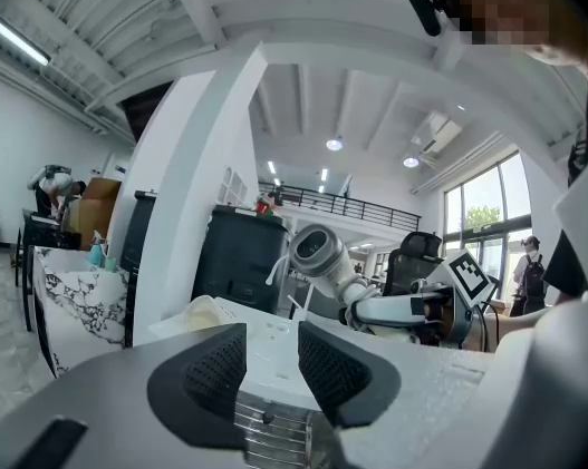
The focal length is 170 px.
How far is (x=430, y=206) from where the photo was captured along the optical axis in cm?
576.2

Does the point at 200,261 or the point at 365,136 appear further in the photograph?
the point at 365,136

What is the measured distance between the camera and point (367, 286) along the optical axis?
223 millimetres

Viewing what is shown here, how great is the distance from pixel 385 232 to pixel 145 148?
7.405 meters

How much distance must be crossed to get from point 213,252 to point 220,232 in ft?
0.440

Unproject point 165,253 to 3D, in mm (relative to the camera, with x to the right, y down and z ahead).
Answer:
(-617, 92, 678)

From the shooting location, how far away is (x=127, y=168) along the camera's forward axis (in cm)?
106.3

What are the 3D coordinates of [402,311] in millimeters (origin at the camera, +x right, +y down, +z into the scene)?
(123, 85, 166)

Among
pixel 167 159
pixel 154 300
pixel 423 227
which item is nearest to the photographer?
pixel 154 300

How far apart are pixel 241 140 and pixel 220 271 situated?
2.700m

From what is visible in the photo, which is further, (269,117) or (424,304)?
(269,117)

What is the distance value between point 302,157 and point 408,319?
709.1 cm

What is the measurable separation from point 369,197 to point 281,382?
7223mm

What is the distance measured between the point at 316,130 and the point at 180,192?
21.016ft

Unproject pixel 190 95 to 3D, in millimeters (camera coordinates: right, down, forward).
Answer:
(-1157, -1651, 1411)

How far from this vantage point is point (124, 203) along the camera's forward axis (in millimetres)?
1056

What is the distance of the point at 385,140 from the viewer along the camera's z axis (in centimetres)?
536.6

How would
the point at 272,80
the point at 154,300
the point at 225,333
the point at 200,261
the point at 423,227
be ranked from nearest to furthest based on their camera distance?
the point at 225,333 → the point at 154,300 → the point at 200,261 → the point at 272,80 → the point at 423,227

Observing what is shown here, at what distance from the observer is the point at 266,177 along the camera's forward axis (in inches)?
280.86

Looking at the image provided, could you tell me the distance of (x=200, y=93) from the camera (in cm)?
153.7

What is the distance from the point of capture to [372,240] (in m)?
6.704

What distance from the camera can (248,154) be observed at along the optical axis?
10.500 ft

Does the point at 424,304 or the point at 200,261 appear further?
the point at 200,261
